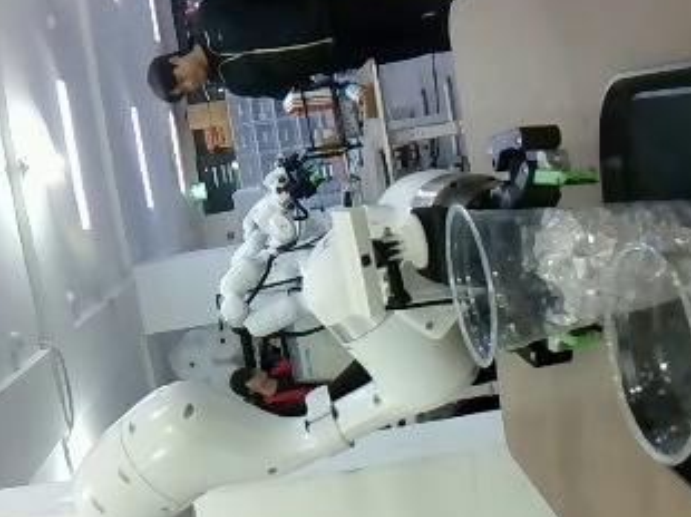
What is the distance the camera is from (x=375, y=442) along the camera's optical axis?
2070mm

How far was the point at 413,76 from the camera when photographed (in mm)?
5342

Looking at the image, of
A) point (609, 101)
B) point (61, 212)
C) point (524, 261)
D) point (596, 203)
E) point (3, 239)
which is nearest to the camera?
point (524, 261)

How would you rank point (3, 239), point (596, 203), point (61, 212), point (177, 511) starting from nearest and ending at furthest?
point (596, 203) → point (177, 511) → point (3, 239) → point (61, 212)

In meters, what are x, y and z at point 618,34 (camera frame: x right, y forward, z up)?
(0.188, 0.519, 0.158)

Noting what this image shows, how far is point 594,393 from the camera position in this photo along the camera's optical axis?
0.68 meters

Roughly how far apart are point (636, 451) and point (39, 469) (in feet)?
12.44

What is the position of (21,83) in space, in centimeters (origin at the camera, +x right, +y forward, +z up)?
(-184.7, 428.0, 104.7)

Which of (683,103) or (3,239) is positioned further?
(3,239)

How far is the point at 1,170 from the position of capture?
3.97 meters

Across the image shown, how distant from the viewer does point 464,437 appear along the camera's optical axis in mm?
1987

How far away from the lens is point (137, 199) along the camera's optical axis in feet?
20.70

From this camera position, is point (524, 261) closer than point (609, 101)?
Yes

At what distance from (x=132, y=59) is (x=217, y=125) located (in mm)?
1154

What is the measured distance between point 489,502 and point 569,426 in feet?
4.16

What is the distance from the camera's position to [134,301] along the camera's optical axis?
6.08 metres

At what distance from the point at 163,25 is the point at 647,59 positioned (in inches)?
295.52

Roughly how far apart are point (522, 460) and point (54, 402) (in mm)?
3814

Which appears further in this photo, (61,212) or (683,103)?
(61,212)

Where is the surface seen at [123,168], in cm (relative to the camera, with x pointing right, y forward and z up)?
(-177.8, 625.7, 75.3)

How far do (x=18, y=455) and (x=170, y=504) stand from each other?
317.5 centimetres

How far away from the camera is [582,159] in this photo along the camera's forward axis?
24.71 inches

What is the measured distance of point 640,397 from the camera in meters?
0.34
